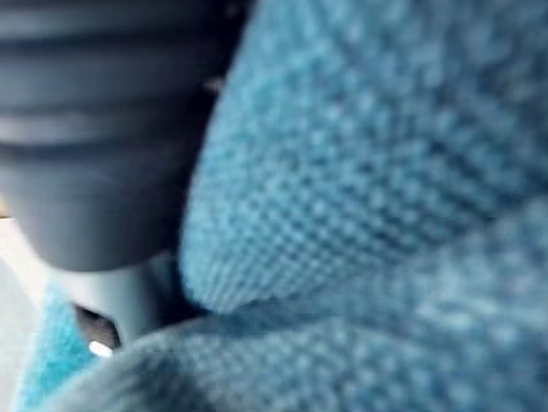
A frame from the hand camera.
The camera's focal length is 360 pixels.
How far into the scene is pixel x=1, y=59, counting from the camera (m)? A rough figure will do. 0.06 m
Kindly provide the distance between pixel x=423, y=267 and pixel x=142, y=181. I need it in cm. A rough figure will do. 6 cm
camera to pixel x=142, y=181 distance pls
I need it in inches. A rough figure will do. 3 in
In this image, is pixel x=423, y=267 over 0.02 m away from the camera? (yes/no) yes
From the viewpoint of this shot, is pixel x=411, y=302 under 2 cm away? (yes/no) no
